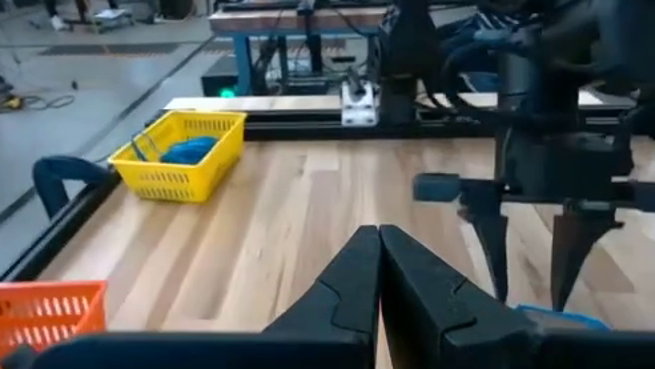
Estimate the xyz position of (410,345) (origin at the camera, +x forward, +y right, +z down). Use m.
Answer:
(0.075, 0.015, 0.028)

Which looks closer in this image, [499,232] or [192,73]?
[499,232]

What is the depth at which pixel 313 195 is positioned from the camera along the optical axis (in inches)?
20.12

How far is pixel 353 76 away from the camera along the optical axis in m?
0.762

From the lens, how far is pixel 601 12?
0.741 ft

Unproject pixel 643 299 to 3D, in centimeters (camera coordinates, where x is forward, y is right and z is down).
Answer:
(35.0, 26.4, 9.6)

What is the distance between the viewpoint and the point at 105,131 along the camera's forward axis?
2.867 meters

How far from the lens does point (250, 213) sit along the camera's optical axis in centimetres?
48.5

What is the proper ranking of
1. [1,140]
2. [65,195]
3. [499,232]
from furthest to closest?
[1,140] → [65,195] → [499,232]

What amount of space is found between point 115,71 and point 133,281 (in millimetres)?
4152

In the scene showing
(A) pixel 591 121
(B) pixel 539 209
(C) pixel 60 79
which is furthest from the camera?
(C) pixel 60 79

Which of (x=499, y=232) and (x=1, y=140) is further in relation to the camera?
(x=1, y=140)

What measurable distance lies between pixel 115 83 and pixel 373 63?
3.681m

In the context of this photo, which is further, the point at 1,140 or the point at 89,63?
the point at 89,63

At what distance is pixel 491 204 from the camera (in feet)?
0.999

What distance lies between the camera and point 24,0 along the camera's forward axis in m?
4.874

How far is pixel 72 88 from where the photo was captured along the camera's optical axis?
3591 mm

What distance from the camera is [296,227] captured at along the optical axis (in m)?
0.461

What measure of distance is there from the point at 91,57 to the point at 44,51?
26.43 inches

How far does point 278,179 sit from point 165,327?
0.239m

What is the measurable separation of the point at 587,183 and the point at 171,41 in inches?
203.61

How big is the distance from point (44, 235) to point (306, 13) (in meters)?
1.321

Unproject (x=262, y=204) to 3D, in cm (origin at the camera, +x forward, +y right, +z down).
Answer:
(49.9, -7.4, 2.3)
